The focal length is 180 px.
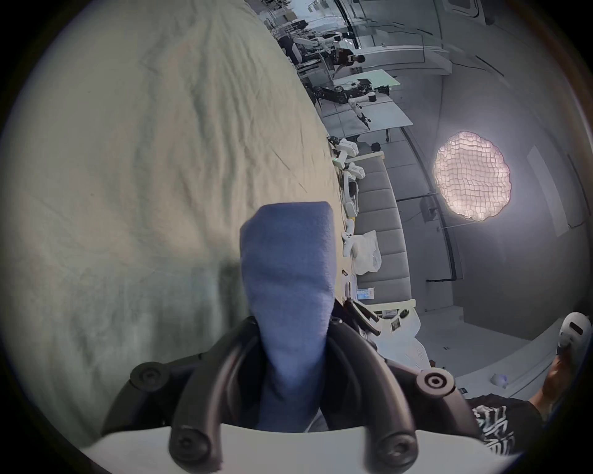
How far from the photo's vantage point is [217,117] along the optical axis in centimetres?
15.2

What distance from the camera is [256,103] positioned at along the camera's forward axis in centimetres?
23.3

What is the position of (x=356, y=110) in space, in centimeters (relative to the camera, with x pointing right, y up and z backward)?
(90.4, 193.3, -210.1)

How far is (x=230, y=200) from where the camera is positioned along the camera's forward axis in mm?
166

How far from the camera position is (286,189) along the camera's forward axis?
0.294m

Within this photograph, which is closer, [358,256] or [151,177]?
[151,177]

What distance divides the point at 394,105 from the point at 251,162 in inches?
150.13

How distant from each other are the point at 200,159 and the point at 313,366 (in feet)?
0.573

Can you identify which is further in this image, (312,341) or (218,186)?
(218,186)

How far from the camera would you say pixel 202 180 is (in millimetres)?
134

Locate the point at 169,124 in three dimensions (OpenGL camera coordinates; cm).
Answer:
(-10.5, 9.4, -9.9)

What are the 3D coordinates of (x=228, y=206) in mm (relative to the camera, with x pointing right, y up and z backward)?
(-67, 30, -162)

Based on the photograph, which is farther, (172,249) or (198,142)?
(198,142)

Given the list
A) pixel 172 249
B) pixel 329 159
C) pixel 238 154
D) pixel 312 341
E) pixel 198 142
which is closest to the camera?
pixel 312 341

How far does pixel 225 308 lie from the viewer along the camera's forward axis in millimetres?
139

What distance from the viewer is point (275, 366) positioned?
0.070 meters

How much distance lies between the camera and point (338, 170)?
1041 mm

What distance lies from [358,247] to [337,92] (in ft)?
8.070

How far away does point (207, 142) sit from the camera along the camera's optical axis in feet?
0.458

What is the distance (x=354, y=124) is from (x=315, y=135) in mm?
2683

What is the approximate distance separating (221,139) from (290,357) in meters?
0.202

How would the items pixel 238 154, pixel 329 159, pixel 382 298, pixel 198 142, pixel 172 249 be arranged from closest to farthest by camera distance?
1. pixel 172 249
2. pixel 198 142
3. pixel 238 154
4. pixel 329 159
5. pixel 382 298

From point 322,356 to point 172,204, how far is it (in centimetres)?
13.7
